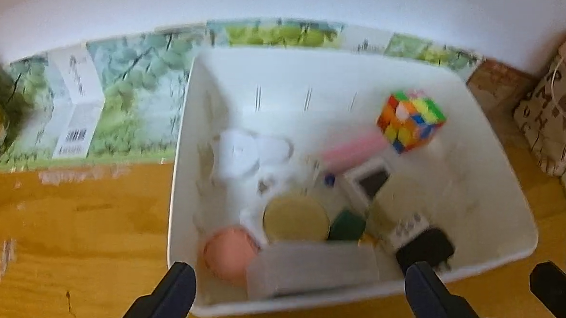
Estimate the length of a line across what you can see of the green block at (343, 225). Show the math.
True size ~ 2.9 cm
Endpoints: (331, 223), (364, 231)
Size in the image = sqrt((364 - 331)**2 + (231 - 223)**2) = 34 px
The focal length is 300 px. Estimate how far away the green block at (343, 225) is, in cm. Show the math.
Distance = focal length * true size / size in the image = 300 * 2.9 / 34 = 25.6 cm
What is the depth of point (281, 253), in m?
0.183
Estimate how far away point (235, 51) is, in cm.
26.9
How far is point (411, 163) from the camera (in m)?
0.336
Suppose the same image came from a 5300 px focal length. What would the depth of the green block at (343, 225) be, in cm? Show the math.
Distance = focal length * true size / size in the image = 5300 * 2.9 / 34 = 452.1 cm
